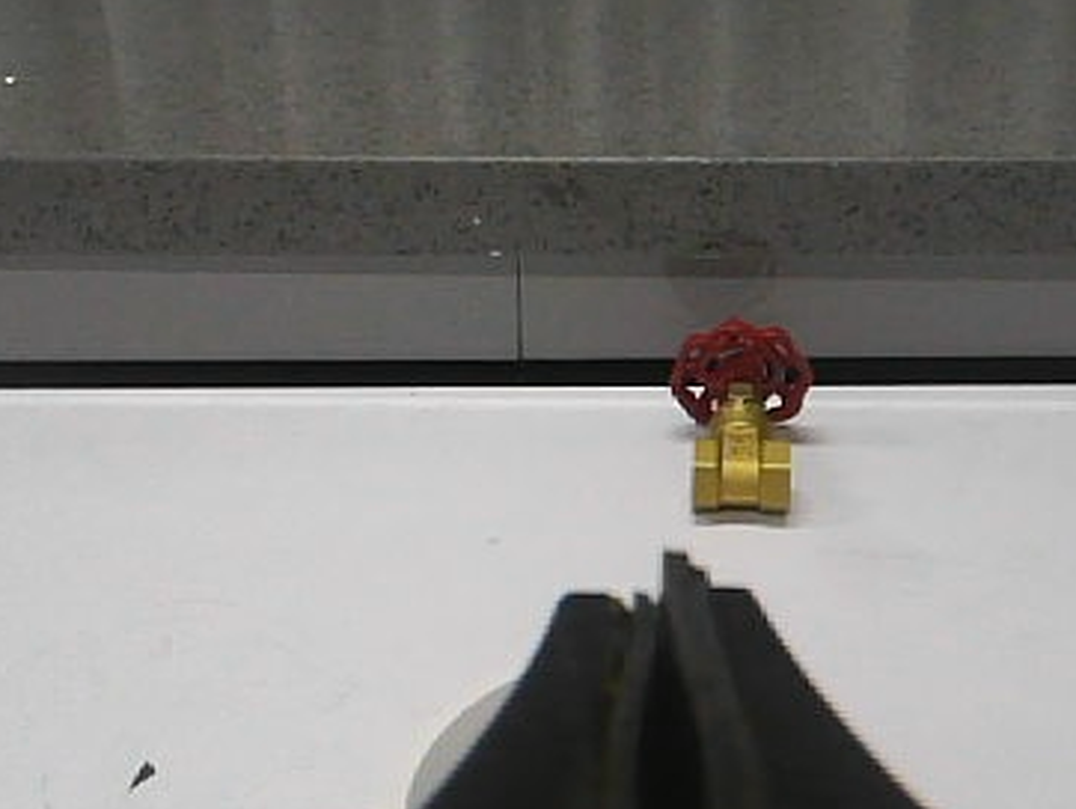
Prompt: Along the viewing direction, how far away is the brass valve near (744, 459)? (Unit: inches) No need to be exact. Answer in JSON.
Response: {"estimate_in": 20}

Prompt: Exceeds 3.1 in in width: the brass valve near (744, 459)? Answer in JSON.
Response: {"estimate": false}

